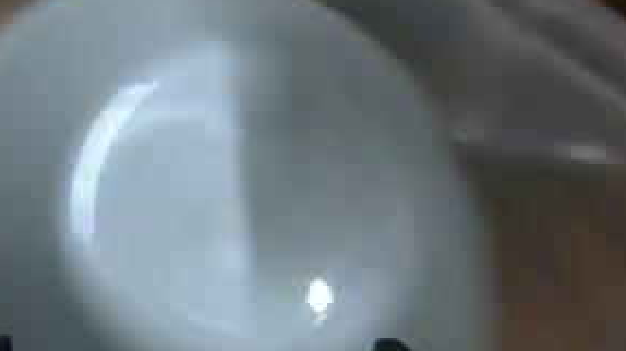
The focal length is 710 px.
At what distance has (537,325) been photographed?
242mm

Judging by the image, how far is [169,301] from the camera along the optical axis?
17.7cm

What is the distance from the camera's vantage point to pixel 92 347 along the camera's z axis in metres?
0.171

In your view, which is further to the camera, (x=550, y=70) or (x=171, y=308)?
(x=550, y=70)

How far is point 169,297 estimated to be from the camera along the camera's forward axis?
17.7 cm

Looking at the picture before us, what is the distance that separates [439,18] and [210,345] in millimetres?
117

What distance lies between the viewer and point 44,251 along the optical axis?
0.166 metres

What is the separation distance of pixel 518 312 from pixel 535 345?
1.2 cm

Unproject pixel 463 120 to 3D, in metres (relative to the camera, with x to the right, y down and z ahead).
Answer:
(0.044, -0.017, 0.227)

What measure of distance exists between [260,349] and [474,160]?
93mm

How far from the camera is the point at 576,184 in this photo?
0.238 metres

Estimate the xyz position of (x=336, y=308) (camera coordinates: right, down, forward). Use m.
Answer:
(0.005, 0.032, 0.176)

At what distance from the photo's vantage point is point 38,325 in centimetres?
16.3

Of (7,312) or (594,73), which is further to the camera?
(594,73)

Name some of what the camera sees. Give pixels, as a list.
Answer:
- bowl [210, 236]

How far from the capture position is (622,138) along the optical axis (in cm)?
23.8

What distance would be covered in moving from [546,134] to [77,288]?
0.149 m

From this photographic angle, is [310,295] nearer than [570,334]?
Yes
